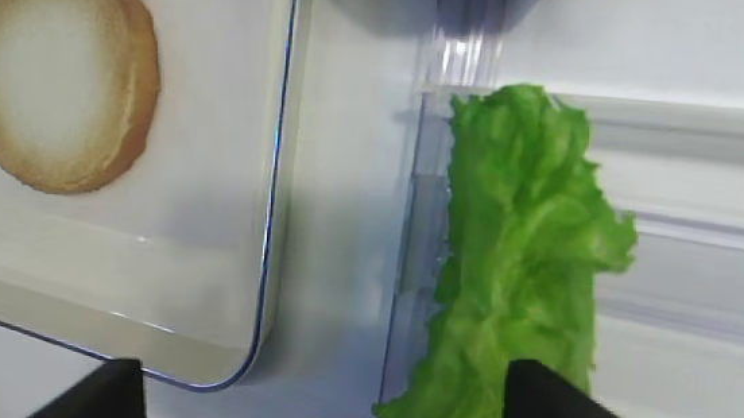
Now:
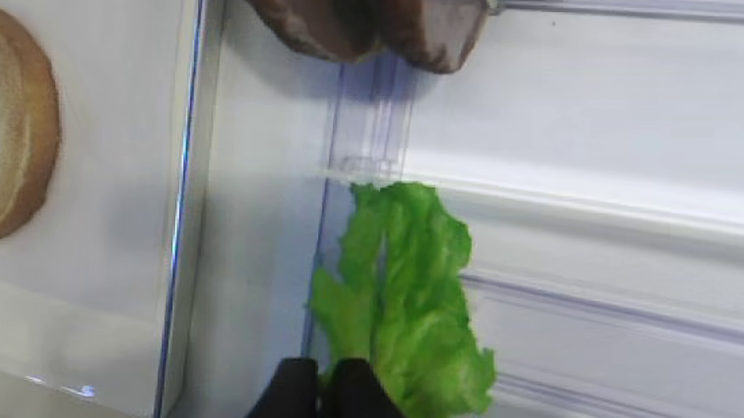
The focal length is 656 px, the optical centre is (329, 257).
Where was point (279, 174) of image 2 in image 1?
[369, 112]
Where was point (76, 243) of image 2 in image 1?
[174, 187]
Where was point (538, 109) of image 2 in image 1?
[632, 33]
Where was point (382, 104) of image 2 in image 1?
[472, 36]
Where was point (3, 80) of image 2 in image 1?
[110, 32]
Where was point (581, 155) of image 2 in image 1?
[676, 76]
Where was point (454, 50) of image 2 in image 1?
out of view
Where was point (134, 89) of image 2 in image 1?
[230, 37]
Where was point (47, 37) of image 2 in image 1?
out of view
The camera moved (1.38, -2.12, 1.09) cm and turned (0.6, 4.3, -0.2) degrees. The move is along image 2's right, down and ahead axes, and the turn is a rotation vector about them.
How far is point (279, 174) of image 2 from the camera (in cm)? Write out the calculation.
Same point in image 1: (369, 112)
Lens distortion: small
Corrected for the turn = (369, 112) rotated by (-0.6, -4.3, 0.2) degrees = (320, 119)
Parallax in y = 119 − 174 = -55 px
Pixels from centre = 119 − 257 = -138 px
Depth = (focal length × move down − pixels from centre × move ahead) / parallax = (656 × (-2.12) − (-138) × 1.09) / (-55) = (-1390.72 − (-150.42)) / (-55) = -1240.3 / (-55) = 22.6 cm
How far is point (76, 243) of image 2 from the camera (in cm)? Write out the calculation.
Same point in image 1: (174, 187)
Lens distortion: small
Corrected for the turn = (174, 187) rotated by (-0.6, -4.3, 0.2) degrees = (121, 192)
Parallax in y = 192 − 243 = -51 px
Pixels from centre = 192 − 257 = -65 px
Depth = (focal length × move down − pixels from centre × move ahead) / parallax = (656 × (-2.12) − (-65) × 1.09) / (-51) = (-1390.72 − (-70.85)) / (-51) = -1319.87 / (-51) = 25.9 cm
